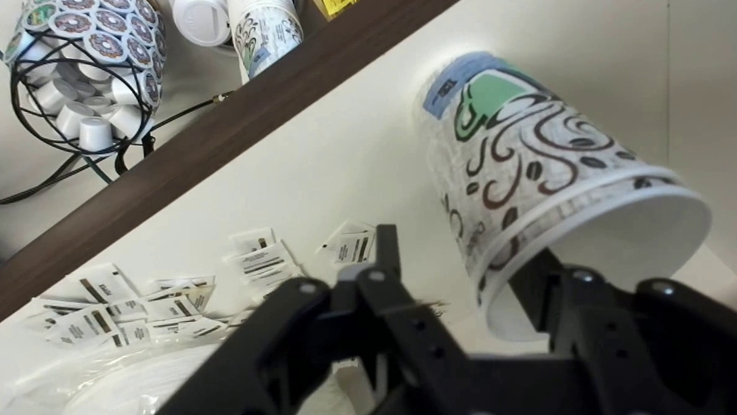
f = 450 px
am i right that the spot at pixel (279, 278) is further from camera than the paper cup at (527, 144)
Yes.
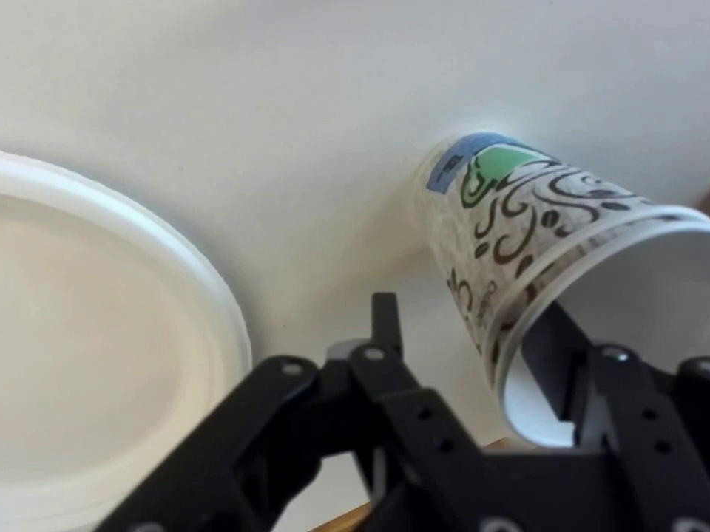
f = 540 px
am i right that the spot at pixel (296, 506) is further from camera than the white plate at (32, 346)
Yes.
